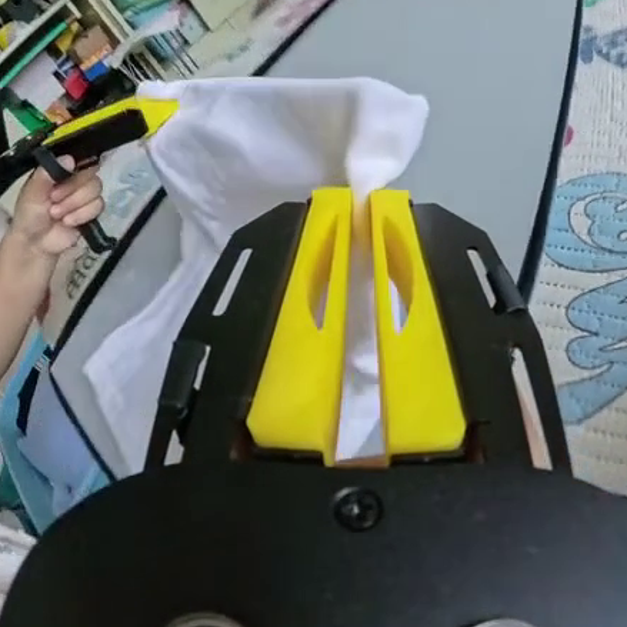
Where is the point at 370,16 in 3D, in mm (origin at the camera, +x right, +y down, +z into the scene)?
(87, -486, 536)

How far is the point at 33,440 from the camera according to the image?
39.29 inches

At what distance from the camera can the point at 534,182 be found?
282 millimetres

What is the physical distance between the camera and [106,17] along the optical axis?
1864 millimetres

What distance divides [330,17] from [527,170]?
0.56 m

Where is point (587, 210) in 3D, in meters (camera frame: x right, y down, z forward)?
(0.212, -0.069, 0.258)

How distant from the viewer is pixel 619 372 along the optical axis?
0.21m

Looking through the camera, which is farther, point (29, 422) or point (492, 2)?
point (29, 422)

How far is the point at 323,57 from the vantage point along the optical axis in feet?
1.76

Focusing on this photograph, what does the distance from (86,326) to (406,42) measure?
58.0 centimetres

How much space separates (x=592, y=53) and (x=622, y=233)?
22.3 cm

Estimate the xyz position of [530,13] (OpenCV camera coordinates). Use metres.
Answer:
(0.270, -0.359, 0.354)

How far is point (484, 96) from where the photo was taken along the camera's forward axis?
1.120 ft

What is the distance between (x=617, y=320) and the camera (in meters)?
0.23

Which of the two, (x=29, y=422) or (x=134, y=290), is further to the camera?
(x=29, y=422)

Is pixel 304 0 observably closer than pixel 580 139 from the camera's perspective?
No

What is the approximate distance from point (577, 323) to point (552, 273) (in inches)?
1.67

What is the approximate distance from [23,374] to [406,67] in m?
1.30

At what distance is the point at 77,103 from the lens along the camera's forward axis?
2276 mm

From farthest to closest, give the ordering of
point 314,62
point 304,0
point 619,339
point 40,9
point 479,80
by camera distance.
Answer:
point 40,9, point 304,0, point 314,62, point 479,80, point 619,339

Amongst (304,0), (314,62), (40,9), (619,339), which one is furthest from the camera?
(40,9)

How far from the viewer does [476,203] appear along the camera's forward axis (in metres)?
0.30
